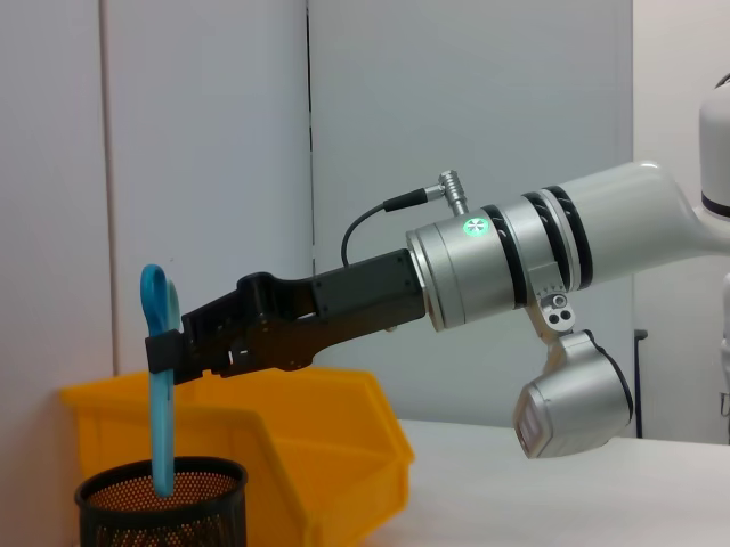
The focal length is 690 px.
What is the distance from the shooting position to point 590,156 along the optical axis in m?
0.796

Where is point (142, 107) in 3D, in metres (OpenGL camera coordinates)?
(-0.184, 0.145, -0.599)

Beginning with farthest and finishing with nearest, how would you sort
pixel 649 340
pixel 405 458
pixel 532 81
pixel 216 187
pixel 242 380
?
pixel 649 340, pixel 532 81, pixel 216 187, pixel 242 380, pixel 405 458

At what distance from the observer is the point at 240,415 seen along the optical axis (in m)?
0.421

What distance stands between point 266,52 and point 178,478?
1.875 feet

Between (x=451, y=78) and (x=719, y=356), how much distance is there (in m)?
1.929

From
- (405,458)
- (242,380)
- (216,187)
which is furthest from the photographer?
(216,187)

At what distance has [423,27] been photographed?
0.864 metres

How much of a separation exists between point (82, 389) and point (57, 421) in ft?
0.096

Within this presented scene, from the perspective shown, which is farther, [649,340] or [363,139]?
[649,340]

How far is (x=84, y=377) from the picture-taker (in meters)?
0.534

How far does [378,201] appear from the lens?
0.899 m

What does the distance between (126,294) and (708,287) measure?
7.383 ft

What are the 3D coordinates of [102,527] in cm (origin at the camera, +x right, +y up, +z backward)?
(-11.4, -11.2, -31.4)

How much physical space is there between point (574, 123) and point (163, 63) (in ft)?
1.497

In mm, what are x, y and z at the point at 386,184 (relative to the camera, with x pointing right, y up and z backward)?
(37, 120, -894)

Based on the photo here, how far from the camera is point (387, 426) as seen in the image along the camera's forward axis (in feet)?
1.708

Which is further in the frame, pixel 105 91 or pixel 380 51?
pixel 380 51

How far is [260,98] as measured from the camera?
80.2 centimetres

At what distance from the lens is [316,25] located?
0.921m

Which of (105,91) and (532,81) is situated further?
(532,81)

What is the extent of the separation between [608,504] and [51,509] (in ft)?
1.419

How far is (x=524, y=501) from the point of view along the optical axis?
23.08 inches
